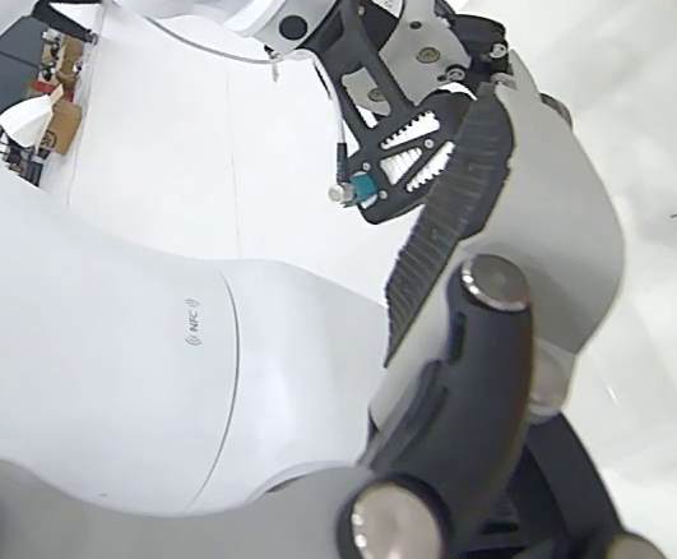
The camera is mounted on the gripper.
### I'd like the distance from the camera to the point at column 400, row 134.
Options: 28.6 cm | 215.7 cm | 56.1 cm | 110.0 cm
28.6 cm

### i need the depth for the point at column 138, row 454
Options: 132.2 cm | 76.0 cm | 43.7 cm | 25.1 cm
43.7 cm

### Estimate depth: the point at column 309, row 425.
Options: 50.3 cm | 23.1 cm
50.3 cm

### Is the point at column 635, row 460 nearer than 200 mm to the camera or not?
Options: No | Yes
No

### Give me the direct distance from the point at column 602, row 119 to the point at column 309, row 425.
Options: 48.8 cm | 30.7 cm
30.7 cm

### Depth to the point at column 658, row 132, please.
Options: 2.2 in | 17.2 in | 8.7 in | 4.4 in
17.2 in

